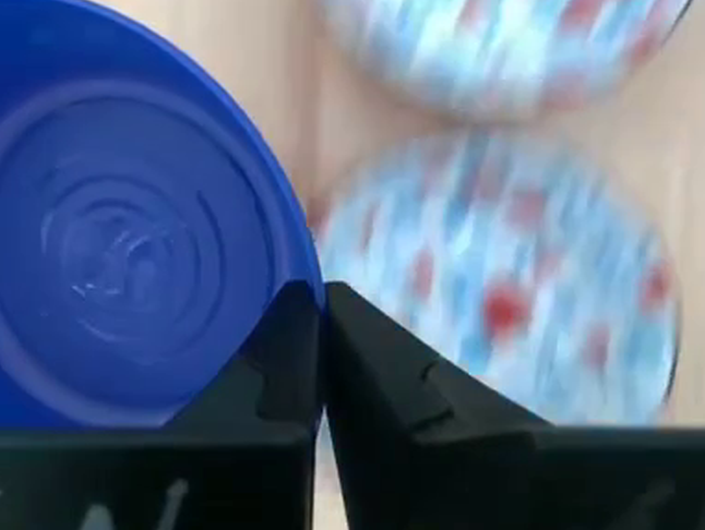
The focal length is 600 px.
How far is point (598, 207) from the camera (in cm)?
22.8
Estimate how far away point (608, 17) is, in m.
0.198
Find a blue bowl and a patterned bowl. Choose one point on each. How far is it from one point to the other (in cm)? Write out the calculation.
Blue bowl: at (34, 239), depth ≈ 14.1 cm
Patterned bowl: at (480, 233), depth ≈ 23.4 cm
Gap across the image ≈ 13.9 cm
Depth gap = 23.4 − 14.1 = 9.3 cm
Straight-line distance = √(gap across the image² + depth gap²) = √(13.9² + 9.3²) = 16.7 cm
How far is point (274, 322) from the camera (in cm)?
8.6
